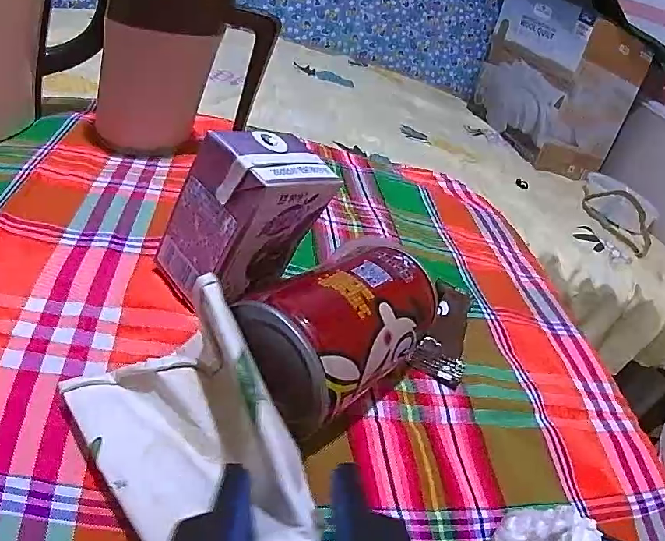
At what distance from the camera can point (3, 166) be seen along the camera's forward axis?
0.809 ft

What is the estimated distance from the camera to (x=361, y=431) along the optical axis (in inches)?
7.04

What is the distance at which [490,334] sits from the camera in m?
0.27

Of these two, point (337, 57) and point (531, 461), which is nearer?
point (531, 461)

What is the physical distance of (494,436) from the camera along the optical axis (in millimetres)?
202

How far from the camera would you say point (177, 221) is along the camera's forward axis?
193 millimetres

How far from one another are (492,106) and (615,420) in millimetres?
1344

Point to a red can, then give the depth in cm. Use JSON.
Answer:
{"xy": [346, 338], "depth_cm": 15.1}

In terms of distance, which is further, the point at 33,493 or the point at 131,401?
the point at 131,401

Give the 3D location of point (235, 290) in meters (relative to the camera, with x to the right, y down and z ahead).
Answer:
(-0.041, 0.008, 0.203)

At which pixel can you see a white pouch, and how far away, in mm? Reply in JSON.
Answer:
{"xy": [174, 455], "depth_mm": 127}

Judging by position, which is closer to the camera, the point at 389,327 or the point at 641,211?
the point at 389,327

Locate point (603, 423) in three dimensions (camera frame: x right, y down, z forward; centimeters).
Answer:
(16.3, 8.3, 24.1)

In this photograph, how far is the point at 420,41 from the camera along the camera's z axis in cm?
138.7

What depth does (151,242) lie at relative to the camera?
0.23 meters

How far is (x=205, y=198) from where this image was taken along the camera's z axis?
0.589 ft

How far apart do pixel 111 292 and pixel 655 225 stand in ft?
4.69

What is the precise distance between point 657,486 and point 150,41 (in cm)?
40.4

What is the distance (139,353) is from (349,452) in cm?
8.8
